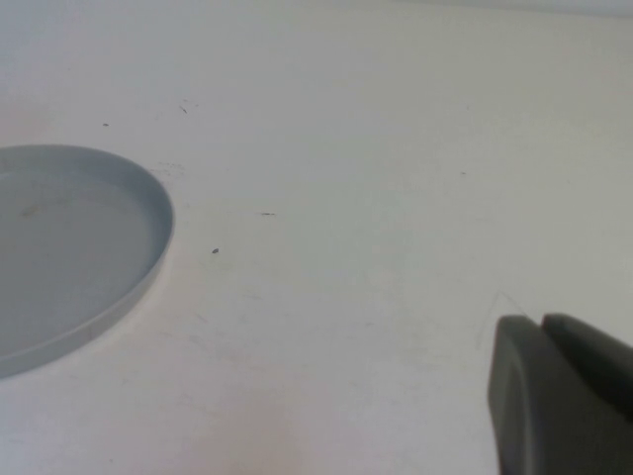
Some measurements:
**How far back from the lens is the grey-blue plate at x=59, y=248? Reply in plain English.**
That's 12.8 inches.

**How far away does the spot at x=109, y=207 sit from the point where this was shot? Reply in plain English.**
Approximately 14.0 inches.

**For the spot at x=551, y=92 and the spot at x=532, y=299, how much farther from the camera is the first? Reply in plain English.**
The spot at x=551, y=92 sits 7.5 inches further back.

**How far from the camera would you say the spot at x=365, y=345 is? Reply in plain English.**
Around 11.3 inches.

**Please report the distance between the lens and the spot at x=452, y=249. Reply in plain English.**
Roughly 13.6 inches.

